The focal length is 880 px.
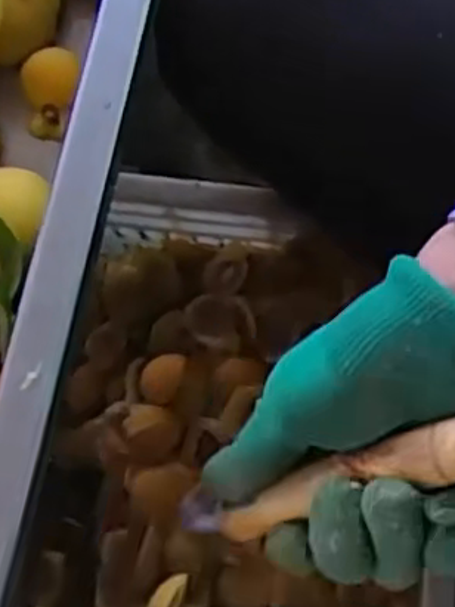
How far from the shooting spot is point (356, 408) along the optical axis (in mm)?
316

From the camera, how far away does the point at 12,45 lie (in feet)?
1.38

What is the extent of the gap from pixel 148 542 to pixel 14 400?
0.20 meters

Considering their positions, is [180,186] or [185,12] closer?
[185,12]

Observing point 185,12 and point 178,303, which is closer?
point 185,12

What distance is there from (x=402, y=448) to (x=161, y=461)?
229 millimetres

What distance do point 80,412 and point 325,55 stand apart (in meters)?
0.27

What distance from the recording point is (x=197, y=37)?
1.397 feet

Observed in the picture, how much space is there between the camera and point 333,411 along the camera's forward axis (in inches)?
12.50

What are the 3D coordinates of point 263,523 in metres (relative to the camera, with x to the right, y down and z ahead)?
(0.015, 0.081, 0.353)

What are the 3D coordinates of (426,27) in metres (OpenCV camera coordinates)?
(0.097, -0.135, 0.413)

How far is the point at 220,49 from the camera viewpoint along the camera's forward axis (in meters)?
0.43

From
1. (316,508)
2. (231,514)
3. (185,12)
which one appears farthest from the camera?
(185,12)

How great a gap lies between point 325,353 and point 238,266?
0.798 feet

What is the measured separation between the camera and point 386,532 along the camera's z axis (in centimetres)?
30.8

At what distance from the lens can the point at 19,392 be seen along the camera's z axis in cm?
34.4

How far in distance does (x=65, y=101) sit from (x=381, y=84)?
15.6 centimetres

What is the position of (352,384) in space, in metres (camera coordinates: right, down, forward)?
(0.044, 0.028, 0.313)

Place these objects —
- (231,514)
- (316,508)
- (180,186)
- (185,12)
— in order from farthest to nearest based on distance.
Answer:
(180,186) → (185,12) → (231,514) → (316,508)

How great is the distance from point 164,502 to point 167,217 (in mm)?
162

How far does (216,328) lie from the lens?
533mm

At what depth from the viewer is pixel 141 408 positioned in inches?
21.16
